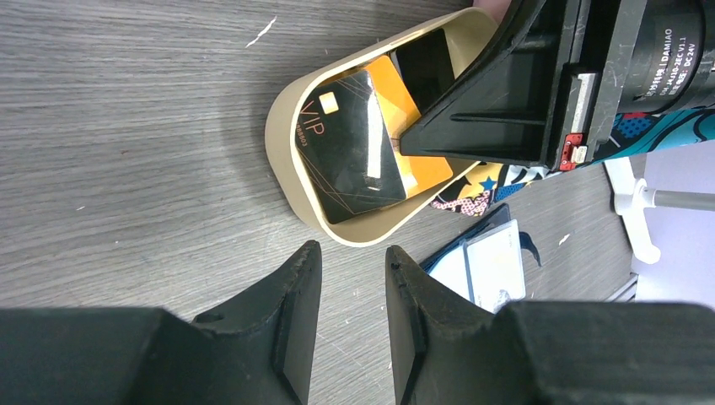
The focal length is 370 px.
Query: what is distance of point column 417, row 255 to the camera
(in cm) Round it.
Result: I'd estimate 31 cm.
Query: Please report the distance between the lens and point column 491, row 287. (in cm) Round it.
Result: Looks like 35 cm.
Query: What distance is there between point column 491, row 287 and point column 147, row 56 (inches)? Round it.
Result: Roughly 13 in in a straight line.
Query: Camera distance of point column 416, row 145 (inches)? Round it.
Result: 8 in.
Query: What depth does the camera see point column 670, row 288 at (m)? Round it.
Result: Close to 0.66 m.
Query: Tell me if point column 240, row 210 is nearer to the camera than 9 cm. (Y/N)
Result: N
